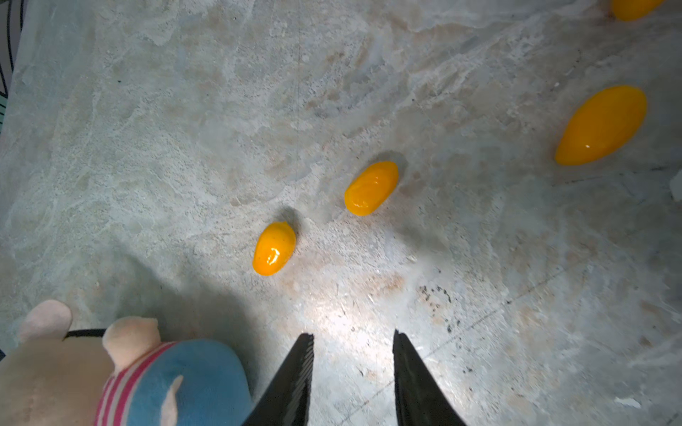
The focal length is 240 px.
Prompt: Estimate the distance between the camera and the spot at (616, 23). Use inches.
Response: 5.0 in.

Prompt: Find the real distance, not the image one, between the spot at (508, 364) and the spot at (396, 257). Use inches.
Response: 3.5 in.

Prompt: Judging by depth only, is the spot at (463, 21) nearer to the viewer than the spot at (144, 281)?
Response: Yes.

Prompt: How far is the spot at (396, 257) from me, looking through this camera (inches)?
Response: 6.3 in.

